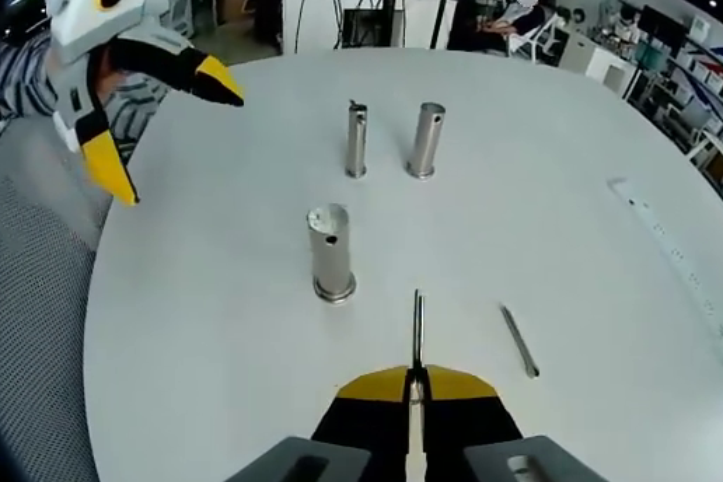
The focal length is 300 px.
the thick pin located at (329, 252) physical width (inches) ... 0.8
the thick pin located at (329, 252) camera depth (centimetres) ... 14.3
